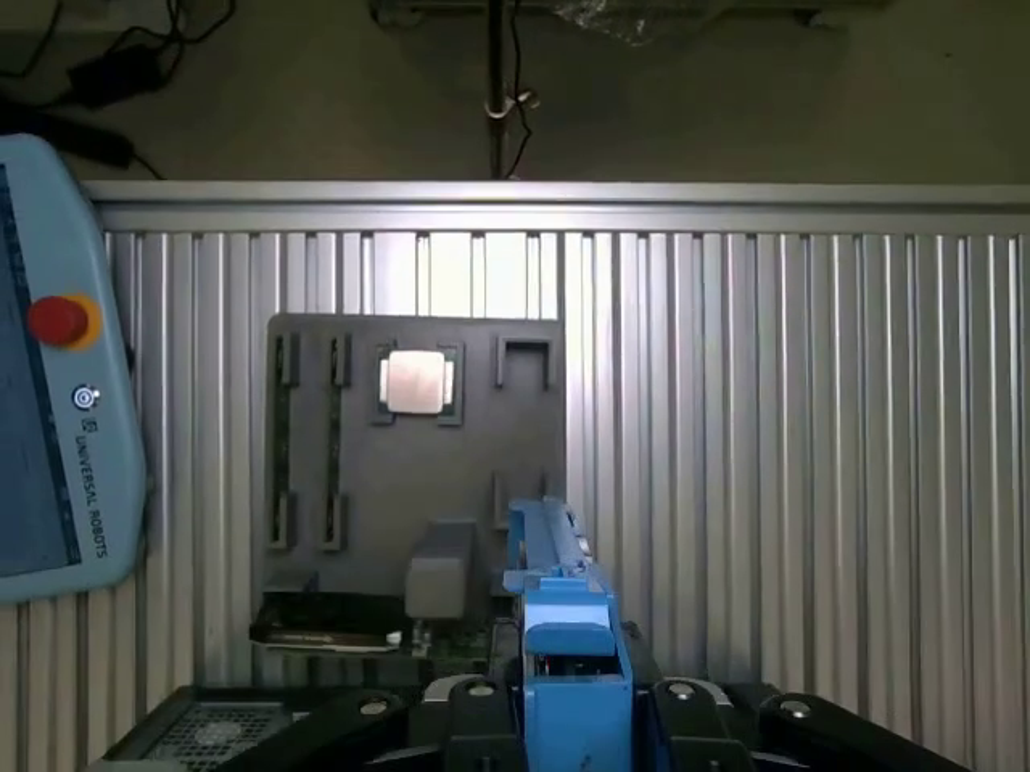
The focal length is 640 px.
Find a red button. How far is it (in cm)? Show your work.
Pixel: (58, 320)
Edge pixels: (57, 296), (57, 346)
Size in pixels = 346 - 296 = 50 px
True size: about 3.0 cm
Distance from the camera = focal length * true size / size in pixels = 640 * 3.0 / 50 = 38.4 cm
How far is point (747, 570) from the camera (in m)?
0.452
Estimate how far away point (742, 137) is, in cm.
130.2
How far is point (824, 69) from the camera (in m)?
1.324
